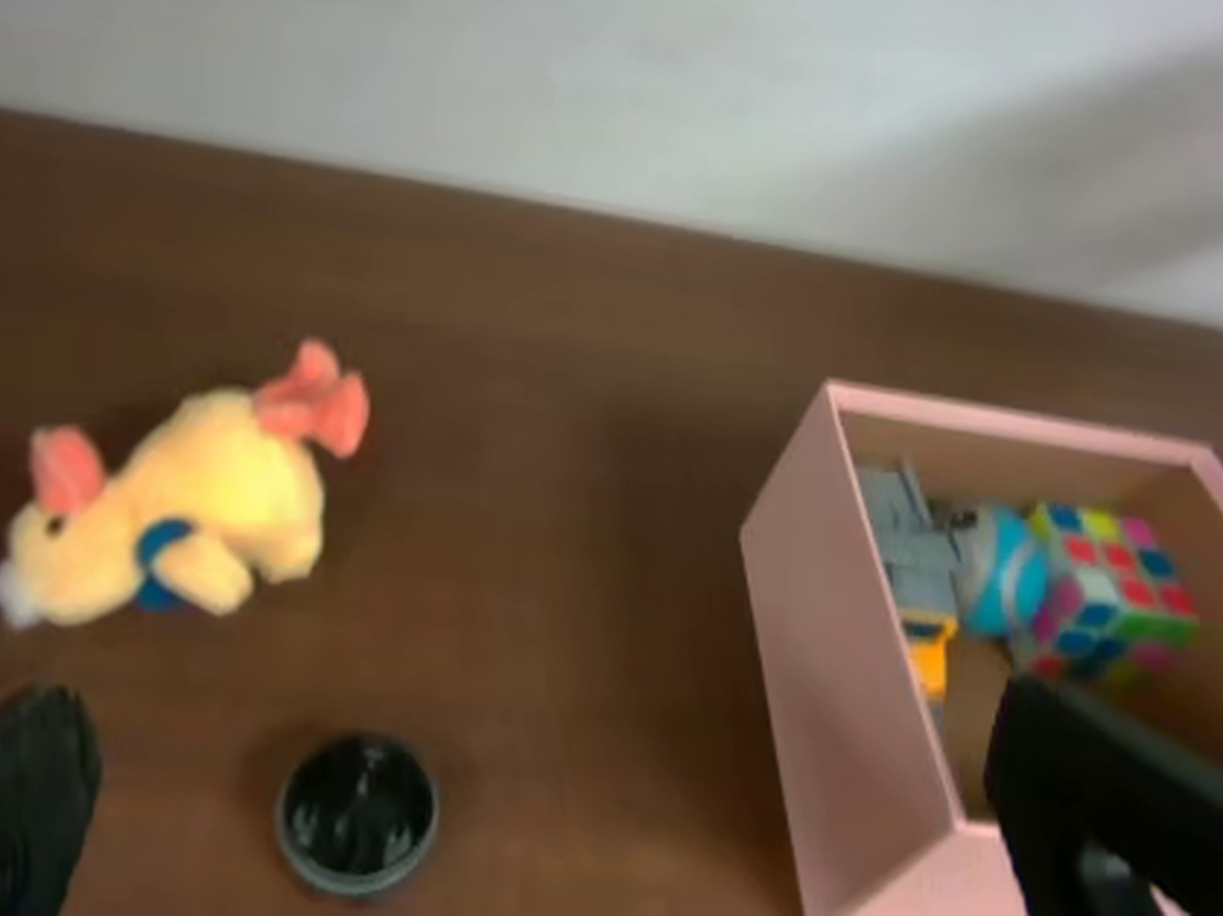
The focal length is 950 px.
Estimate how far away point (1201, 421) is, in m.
0.619
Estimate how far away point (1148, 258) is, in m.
0.691
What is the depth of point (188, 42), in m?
0.582
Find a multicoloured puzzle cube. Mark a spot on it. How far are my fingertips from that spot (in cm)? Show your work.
Where the fingertips would meet: pixel (543, 728), depth ≈ 9.5 cm
Multicoloured puzzle cube: pixel (1113, 625), depth ≈ 40.6 cm
Ahead = object depth - fingertip depth = 40.6 - 9.5 = 31.1 cm
Right of the fingertips ≈ 24.3 cm
Down from the fingertips ≈ 6.7 cm
Distance = √(ahead² + right² + down²) = √(31.1² + 24.3² + 6.7²) = 40.0 cm
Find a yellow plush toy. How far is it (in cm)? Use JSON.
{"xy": [153, 538], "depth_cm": 34.2}
